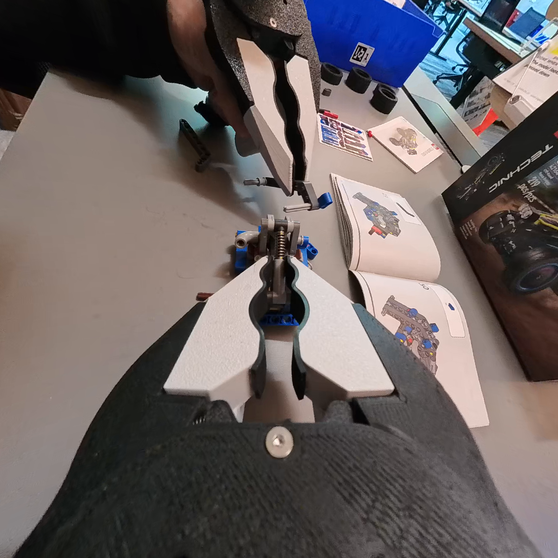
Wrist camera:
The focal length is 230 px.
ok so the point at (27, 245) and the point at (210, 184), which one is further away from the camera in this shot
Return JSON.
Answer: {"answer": "point at (210, 184)"}
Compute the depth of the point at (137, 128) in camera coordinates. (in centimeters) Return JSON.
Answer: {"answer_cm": 21.9}
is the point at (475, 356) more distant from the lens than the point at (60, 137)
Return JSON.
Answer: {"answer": true}
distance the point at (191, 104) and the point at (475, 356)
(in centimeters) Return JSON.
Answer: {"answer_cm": 39.2}
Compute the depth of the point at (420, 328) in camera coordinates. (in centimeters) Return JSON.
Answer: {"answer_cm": 19.9}
